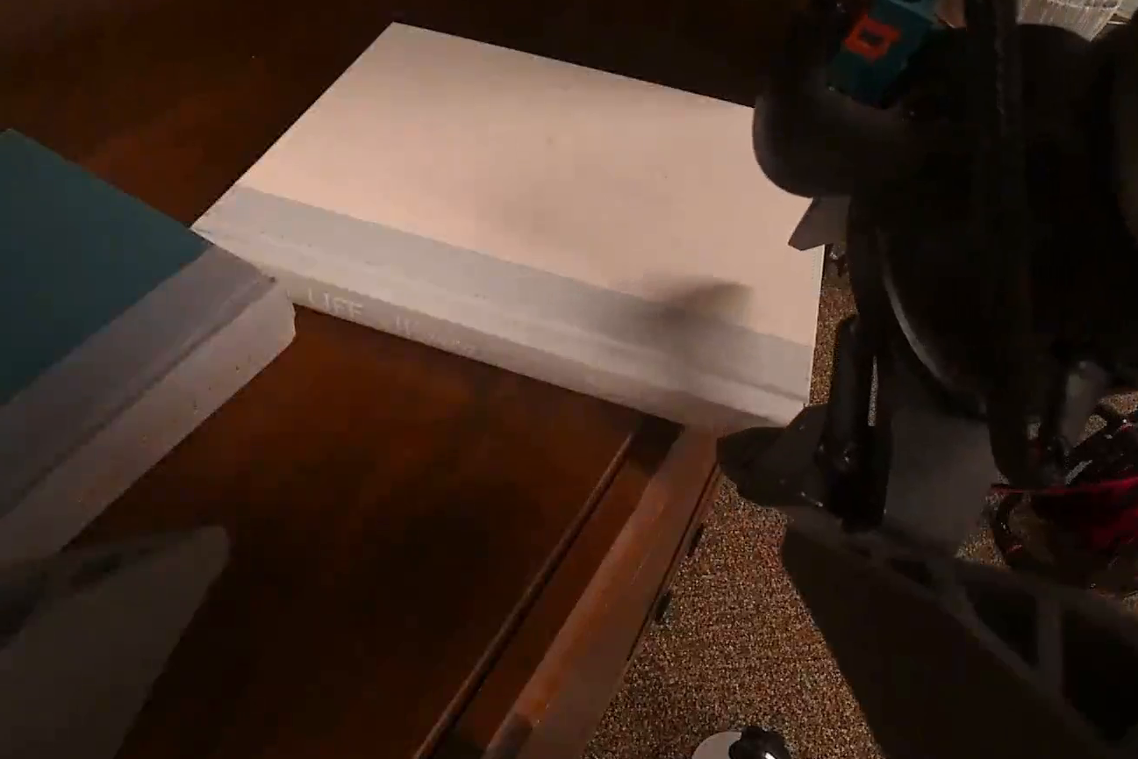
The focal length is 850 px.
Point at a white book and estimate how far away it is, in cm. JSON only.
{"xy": [584, 229], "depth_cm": 34.6}
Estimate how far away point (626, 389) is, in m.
0.300
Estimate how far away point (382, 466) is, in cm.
28.2
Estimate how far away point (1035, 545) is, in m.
1.117
